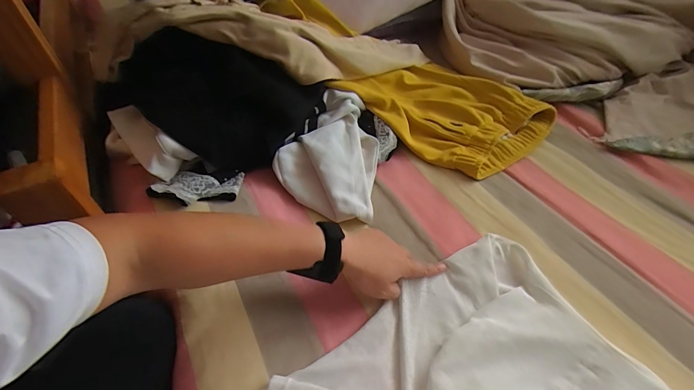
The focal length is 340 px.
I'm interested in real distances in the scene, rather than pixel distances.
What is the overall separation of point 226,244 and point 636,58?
0.96 meters

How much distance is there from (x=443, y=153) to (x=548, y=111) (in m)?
0.27

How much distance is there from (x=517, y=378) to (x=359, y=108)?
525 millimetres

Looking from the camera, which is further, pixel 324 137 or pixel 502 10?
pixel 502 10

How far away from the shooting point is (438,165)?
0.67 meters

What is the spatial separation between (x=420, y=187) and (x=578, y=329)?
313mm

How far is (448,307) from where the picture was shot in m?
0.48

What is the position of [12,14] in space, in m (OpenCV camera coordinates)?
(-0.528, -0.286, 0.543)

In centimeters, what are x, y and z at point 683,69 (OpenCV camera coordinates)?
(79.0, -29.5, 80.6)

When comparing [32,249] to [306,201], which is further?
[306,201]

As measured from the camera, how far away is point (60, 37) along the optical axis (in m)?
0.98

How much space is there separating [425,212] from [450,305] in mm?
169

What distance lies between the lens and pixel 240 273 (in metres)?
0.38

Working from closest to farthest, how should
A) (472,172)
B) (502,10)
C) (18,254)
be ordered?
(18,254) → (472,172) → (502,10)

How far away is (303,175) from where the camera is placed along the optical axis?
62.0cm

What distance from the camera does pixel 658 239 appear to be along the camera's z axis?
0.58 metres

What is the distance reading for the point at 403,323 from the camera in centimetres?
45.9

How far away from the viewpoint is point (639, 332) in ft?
1.55

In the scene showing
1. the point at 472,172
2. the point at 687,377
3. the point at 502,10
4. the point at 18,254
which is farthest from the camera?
the point at 502,10

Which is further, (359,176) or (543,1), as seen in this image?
(543,1)

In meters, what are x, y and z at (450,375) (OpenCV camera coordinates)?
(0.123, 0.214, 0.407)

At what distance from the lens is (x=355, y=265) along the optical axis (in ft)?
1.38

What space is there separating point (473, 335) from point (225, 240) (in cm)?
32.6
